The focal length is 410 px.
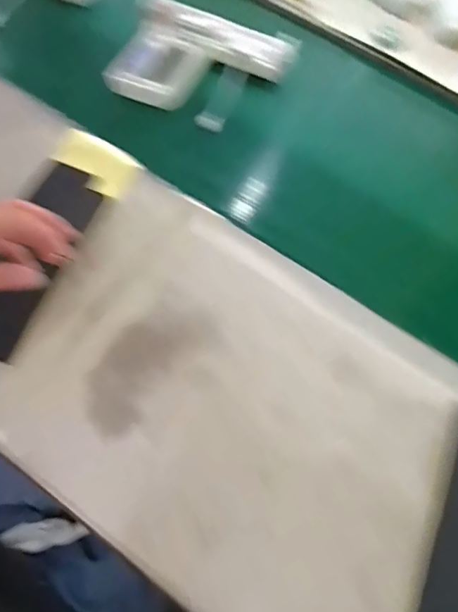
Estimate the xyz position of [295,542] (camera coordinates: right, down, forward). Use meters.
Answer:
(0.062, 0.225, 0.391)

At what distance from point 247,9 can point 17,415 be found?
27.66 inches

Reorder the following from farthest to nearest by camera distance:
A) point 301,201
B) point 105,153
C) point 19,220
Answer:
point 301,201
point 105,153
point 19,220

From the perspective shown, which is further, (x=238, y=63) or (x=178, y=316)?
(x=238, y=63)

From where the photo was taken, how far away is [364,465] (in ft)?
1.350

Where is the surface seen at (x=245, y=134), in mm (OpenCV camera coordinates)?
(22, -243, 582)

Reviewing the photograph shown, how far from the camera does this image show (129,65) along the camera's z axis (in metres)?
0.560

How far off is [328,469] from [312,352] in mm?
118

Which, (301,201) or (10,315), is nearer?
(10,315)

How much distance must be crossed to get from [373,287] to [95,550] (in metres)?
0.576

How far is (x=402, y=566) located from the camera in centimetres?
36.2

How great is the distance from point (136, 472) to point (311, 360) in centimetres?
21.7

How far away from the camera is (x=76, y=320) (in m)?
0.423

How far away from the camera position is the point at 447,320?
0.707 meters

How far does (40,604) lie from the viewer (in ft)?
1.326

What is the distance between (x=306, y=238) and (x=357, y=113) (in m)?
0.198

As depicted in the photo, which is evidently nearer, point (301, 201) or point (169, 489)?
point (169, 489)

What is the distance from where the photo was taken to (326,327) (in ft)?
1.483

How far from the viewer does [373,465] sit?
0.409 meters

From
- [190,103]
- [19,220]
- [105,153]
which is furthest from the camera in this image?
[190,103]

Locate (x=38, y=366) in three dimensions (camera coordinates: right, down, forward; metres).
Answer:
(-0.194, 0.062, 0.400)

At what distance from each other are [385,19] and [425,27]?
0.063m

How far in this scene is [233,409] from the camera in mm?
437
